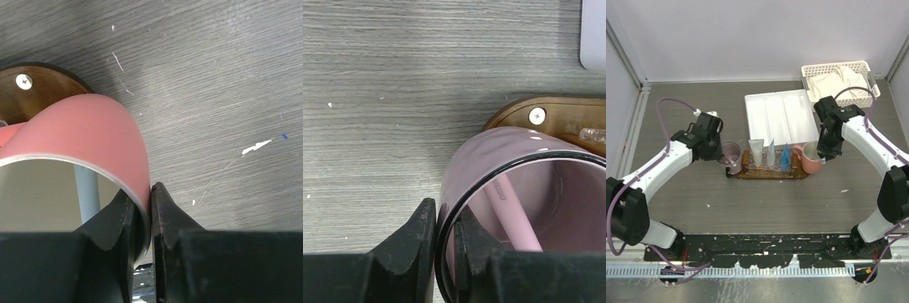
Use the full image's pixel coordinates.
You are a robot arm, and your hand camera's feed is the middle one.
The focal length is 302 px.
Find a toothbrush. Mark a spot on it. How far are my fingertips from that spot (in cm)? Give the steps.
Where the fingertips would meet: pixel (443, 205), depth ≈ 14.9 cm
Toothbrush: pixel (514, 217), depth ≈ 15.4 cm
Forward = object depth − fingertip depth = 15.4 − 14.9 = 0.5 cm
Right of the fingertips ≈ 3.6 cm
Down from the fingertips ≈ 0.7 cm
Distance = √(forward² + right² + down²) = √(0.5² + 3.6² + 0.7²) = 3.7 cm
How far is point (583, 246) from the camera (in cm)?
15.6
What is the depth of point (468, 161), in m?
0.145
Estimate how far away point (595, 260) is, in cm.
3.4
